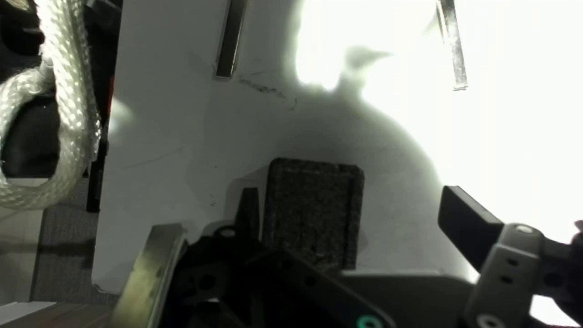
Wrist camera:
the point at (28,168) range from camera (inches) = 10.0
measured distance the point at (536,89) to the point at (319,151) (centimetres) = 13.7
